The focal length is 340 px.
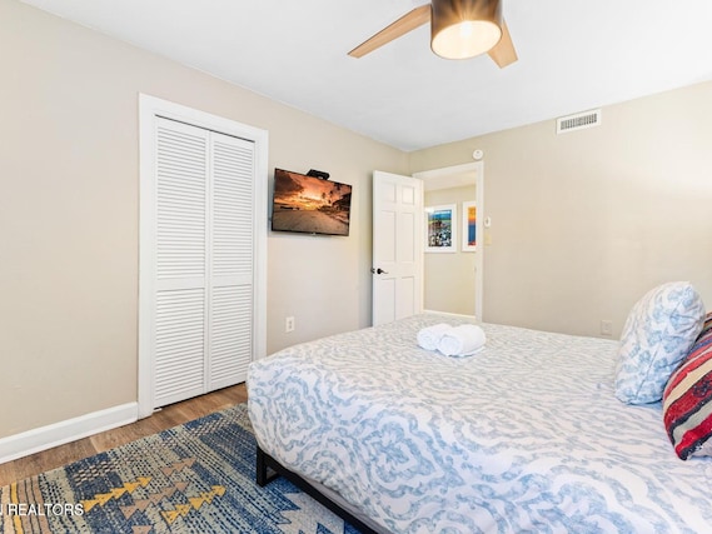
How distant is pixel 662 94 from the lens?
8.65ft

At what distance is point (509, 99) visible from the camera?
2856 mm

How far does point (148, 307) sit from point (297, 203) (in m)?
1.42

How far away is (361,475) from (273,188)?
2.43 meters

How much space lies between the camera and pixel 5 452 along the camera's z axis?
186cm

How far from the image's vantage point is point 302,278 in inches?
129

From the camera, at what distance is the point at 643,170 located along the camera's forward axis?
2.74 meters

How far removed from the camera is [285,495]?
152cm

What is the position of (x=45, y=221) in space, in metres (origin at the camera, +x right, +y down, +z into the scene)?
(-1.73, -0.25, 1.98)

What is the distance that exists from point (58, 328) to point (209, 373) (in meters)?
1.00

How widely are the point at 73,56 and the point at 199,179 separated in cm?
92

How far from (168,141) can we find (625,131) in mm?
3684

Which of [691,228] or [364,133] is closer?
[691,228]

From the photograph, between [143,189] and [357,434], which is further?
[143,189]

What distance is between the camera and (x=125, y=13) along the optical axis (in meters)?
1.98

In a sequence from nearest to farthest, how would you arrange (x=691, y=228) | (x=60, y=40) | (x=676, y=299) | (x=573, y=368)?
(x=676, y=299) → (x=573, y=368) → (x=60, y=40) → (x=691, y=228)

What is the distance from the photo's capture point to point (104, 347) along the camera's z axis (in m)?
2.20

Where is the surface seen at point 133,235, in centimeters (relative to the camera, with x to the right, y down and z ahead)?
(-145, -20, 228)

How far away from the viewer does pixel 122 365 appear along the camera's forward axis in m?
2.27

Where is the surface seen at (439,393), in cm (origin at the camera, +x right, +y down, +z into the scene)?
(29, 43, 114)

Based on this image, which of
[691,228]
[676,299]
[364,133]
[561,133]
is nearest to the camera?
[676,299]

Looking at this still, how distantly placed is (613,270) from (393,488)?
2.96 metres
